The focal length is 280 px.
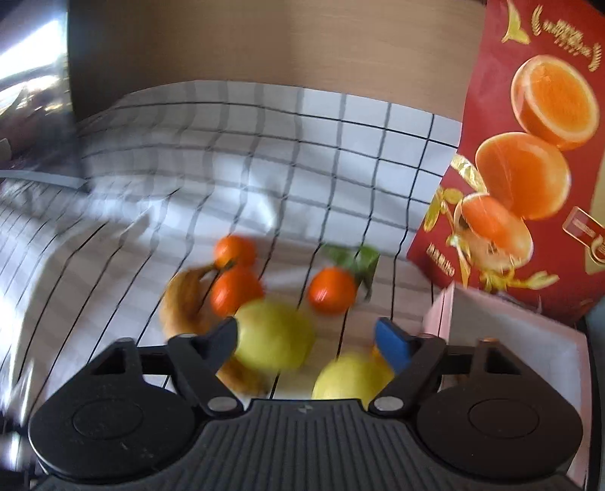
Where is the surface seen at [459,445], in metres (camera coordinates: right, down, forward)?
(0.031, 0.038, 0.040)

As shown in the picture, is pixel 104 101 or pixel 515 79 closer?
pixel 515 79

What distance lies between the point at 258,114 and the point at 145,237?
19.9cm

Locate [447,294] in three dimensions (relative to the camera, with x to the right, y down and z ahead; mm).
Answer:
(121, 34, 216)

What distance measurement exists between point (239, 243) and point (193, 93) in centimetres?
20.1

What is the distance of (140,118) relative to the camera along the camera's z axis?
303mm

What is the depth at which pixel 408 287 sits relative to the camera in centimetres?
29.2

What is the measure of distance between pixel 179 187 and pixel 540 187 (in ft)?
1.224

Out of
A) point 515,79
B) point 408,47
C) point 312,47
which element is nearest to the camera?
point 515,79

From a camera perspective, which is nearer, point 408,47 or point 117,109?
point 408,47

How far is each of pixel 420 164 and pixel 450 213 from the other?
0.074 meters

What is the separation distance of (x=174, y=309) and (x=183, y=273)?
0.047 metres

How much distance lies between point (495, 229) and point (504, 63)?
141 mm

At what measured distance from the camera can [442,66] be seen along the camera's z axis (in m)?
0.203

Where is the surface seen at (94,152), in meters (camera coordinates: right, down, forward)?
(-0.315, -0.154, 0.312)

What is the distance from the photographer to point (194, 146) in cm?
28.6

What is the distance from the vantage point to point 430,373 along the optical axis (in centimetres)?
6.6

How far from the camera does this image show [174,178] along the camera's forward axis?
31.4 cm

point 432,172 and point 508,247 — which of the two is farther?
point 432,172

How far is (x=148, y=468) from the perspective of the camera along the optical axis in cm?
3.3

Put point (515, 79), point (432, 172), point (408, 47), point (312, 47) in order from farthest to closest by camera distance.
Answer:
1. point (432, 172)
2. point (312, 47)
3. point (408, 47)
4. point (515, 79)

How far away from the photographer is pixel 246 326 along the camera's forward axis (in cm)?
20.2

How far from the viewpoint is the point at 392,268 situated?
0.309m
